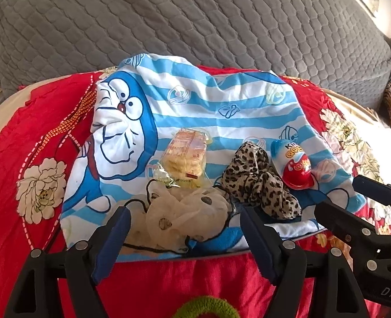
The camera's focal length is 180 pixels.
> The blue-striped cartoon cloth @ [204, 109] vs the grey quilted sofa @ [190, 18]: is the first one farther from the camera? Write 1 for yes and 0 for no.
0
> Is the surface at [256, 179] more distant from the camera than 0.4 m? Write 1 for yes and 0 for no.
0
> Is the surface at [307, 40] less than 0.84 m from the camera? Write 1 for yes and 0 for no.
1
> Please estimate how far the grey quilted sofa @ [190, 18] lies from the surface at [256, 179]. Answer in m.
0.416 m
